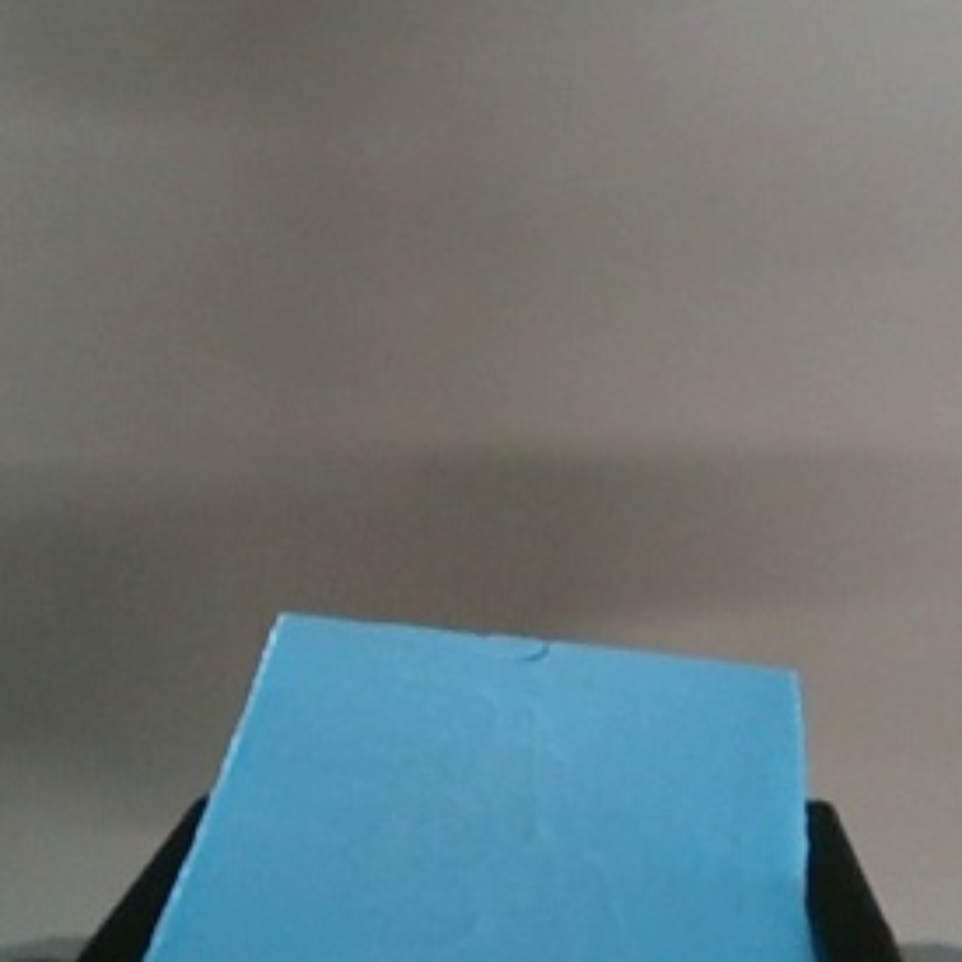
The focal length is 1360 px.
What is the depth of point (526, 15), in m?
0.197
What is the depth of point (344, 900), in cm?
12.2
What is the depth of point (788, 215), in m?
0.222
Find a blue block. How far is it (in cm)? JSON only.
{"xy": [484, 925], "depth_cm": 12.1}
